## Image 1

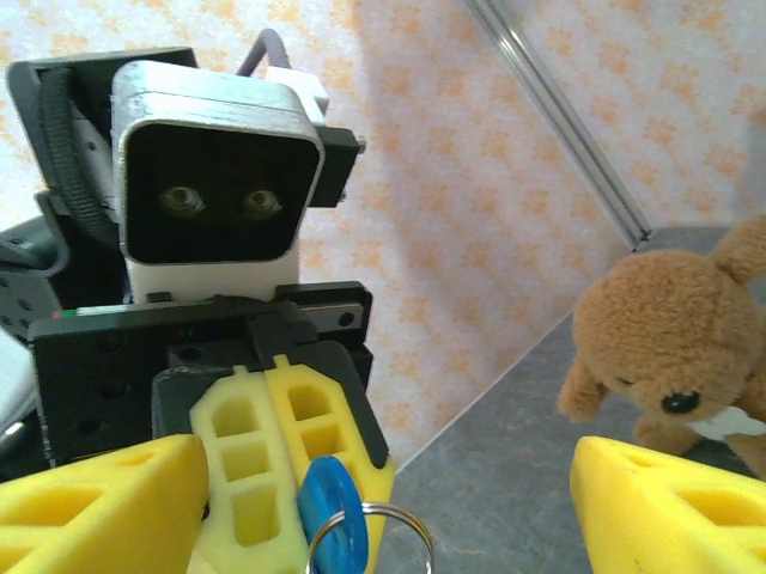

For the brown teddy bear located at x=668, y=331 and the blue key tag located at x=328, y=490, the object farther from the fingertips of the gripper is the brown teddy bear.
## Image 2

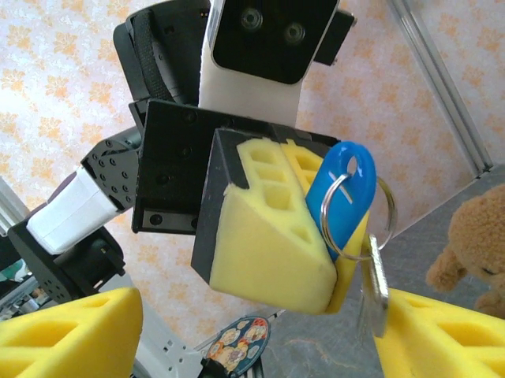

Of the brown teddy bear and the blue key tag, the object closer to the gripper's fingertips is the blue key tag.
